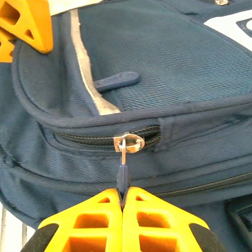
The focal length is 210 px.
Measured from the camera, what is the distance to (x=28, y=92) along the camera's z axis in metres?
0.105

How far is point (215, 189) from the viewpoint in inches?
4.97

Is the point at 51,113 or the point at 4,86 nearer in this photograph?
the point at 51,113

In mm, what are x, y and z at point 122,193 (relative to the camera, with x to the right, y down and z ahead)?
(-1, 28, 86)

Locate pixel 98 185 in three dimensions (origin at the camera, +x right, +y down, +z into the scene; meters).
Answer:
(-0.016, 0.033, 0.115)

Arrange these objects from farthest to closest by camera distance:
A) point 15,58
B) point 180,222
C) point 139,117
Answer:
point 15,58, point 139,117, point 180,222

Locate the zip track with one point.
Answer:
[87,140]

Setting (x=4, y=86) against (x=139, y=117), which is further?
(x=4, y=86)

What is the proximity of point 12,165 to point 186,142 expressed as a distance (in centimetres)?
10.1

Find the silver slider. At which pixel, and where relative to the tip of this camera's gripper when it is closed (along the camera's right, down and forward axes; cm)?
(128, 142), offset (0.2, -2.5, 0.7)

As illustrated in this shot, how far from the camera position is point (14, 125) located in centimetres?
12.7

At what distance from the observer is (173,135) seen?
10.8cm

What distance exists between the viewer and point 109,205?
75mm

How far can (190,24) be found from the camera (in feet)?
0.537

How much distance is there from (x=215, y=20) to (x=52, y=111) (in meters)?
0.175

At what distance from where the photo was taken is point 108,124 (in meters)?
0.098

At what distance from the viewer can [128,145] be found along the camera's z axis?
3.96 inches
